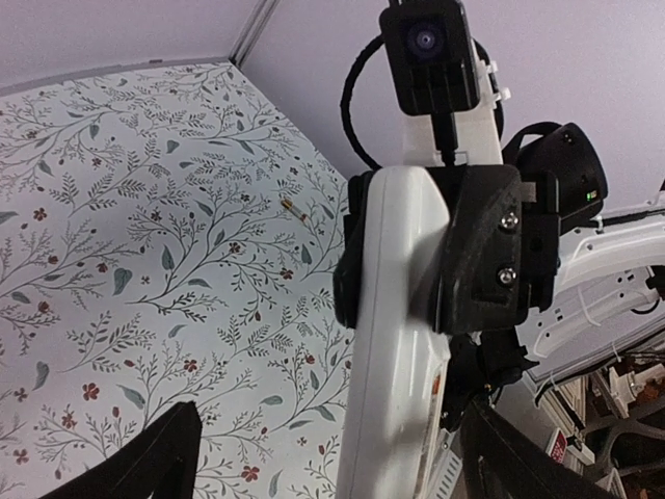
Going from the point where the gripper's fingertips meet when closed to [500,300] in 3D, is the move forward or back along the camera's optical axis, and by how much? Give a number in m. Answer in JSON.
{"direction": "forward", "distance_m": 0.030}

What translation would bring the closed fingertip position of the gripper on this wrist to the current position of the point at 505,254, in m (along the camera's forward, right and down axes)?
(0.029, 0.065, -0.049)

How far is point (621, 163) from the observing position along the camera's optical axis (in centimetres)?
44.6

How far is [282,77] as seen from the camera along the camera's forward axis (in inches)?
28.00

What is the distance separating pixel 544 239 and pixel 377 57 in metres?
0.569

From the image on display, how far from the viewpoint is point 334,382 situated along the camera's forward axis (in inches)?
15.93

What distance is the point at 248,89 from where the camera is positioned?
2.151 feet

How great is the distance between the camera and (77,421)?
0.227m

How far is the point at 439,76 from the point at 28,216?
406 millimetres

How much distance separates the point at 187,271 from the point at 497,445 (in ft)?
1.205

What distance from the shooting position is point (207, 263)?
0.398m

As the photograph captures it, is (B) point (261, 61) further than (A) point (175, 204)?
Yes

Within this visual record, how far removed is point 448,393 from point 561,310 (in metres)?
0.204

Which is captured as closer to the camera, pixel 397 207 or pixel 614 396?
pixel 397 207

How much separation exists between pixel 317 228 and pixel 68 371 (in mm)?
392

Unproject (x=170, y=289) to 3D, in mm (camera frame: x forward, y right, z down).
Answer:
(353, -171, 49)

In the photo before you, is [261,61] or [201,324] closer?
[201,324]

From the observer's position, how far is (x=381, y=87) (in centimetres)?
60.8

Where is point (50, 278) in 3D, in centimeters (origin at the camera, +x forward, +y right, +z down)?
(27.6, -27.8, 3.4)

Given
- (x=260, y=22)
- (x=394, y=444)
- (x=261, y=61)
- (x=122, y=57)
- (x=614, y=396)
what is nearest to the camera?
(x=394, y=444)

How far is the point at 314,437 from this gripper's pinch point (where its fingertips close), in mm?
301

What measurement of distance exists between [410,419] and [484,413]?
0.070ft

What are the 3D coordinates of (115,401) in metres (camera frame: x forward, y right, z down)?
(0.258, -0.192, 0.142)

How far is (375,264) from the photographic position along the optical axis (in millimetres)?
87

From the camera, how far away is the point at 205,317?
35.9 cm

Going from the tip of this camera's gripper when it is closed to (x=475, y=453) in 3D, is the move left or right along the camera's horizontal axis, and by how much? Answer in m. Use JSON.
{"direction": "right", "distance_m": 0.040}

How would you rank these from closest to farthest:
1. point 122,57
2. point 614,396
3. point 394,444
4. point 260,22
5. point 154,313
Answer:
point 394,444 < point 154,313 < point 122,57 < point 260,22 < point 614,396
